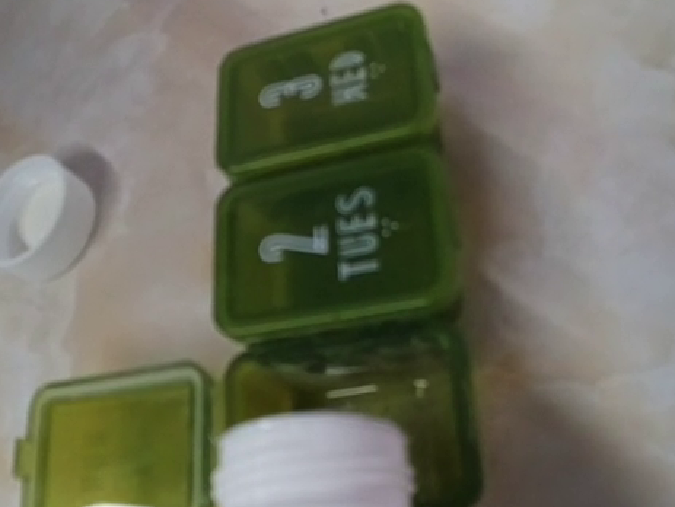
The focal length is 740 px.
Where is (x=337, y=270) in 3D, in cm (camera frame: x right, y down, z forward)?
(0.0, 0.3, 11.3)

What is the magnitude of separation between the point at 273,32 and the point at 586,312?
0.100 metres

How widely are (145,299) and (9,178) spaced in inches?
2.04

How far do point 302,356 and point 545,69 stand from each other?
7.5 centimetres

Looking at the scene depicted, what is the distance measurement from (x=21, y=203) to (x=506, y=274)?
0.122m

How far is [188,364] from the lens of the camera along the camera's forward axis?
123mm

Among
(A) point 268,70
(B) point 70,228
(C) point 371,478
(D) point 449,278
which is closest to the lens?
(C) point 371,478

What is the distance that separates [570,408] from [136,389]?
7.4 centimetres

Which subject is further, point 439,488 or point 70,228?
point 70,228

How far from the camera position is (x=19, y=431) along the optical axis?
0.158m

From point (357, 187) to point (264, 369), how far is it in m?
0.033

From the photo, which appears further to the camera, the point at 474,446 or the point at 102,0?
the point at 102,0

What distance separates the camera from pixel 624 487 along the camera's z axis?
10.9 cm

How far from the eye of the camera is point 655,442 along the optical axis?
4.32 inches

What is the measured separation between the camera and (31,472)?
0.129m

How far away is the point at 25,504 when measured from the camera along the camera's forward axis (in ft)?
0.417

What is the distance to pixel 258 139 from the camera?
127mm

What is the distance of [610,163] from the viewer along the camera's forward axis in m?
0.130

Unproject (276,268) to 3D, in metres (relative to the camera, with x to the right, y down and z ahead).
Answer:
(-0.010, 0.002, 0.117)

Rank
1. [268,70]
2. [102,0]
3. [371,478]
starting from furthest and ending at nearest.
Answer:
[102,0] → [268,70] → [371,478]

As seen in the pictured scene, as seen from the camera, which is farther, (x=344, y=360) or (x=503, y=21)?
(x=503, y=21)

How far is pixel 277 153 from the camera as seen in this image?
0.409ft

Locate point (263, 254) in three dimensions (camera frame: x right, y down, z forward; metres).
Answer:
(-0.012, 0.000, 0.119)
